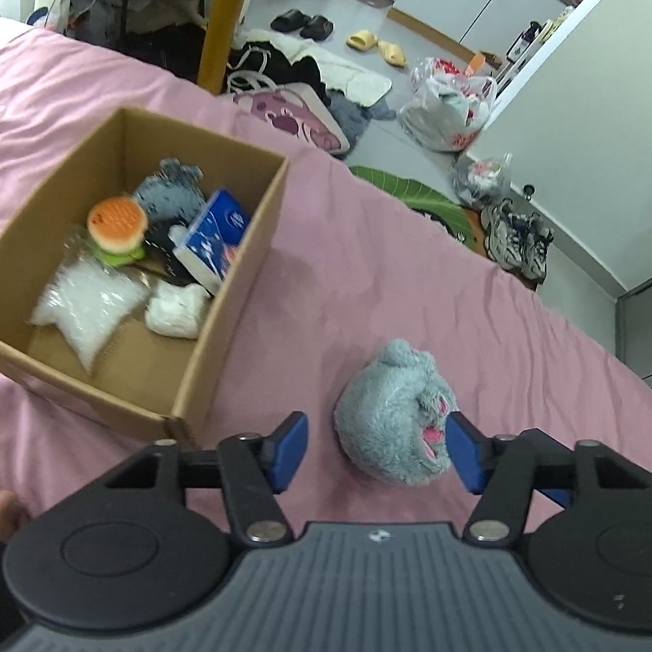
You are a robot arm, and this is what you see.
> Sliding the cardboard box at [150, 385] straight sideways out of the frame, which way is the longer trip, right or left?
Right
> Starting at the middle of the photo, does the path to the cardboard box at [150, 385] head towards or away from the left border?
Towards
